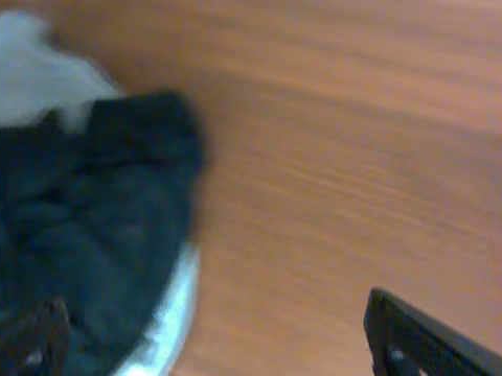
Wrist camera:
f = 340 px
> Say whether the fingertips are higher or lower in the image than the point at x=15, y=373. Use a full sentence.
In the image, the fingertips appear higher than the point at x=15, y=373.
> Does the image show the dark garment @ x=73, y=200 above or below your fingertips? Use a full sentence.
In the image, the dark garment @ x=73, y=200 is above the fingertips.
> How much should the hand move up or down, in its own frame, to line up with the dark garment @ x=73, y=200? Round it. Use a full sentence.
The up/down move of the end effector in its own frame that lines it up with the dark garment @ x=73, y=200 is 5 centimetres down.
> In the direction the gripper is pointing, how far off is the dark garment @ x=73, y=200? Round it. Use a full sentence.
The approach depth from the fingertips to the dark garment @ x=73, y=200 is about 15 centimetres.
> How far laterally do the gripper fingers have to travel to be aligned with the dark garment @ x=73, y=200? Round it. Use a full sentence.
Centering the tool tip on the dark garment @ x=73, y=200 calls for a sideways translation of 11 centimetres to the left.
